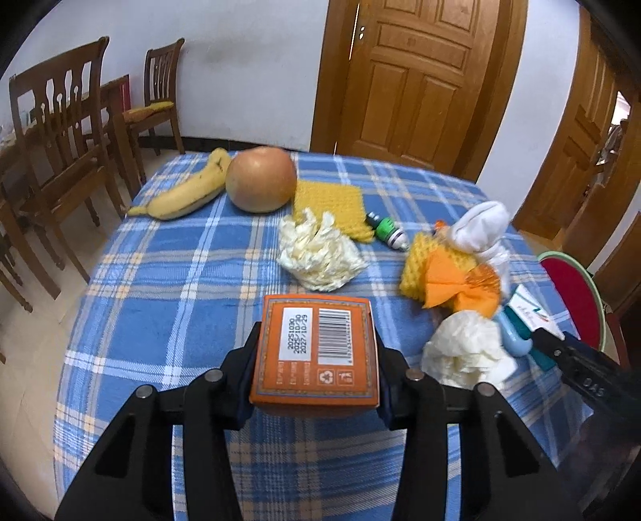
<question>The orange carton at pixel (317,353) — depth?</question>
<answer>7.9 centimeters</answer>
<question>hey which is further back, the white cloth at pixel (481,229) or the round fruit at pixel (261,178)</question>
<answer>the round fruit</answer>
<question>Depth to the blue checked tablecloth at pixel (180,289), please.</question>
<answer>17.1 centimeters</answer>
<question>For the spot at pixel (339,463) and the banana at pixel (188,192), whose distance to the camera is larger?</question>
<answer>the banana at pixel (188,192)</answer>
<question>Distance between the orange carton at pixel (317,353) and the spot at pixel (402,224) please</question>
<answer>22.2 centimeters</answer>
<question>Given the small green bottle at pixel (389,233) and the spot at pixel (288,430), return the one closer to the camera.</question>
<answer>the spot at pixel (288,430)</answer>
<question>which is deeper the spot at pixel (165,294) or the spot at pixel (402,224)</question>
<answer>the spot at pixel (402,224)</answer>
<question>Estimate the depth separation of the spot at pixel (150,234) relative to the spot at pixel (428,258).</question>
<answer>3.8 centimeters</answer>
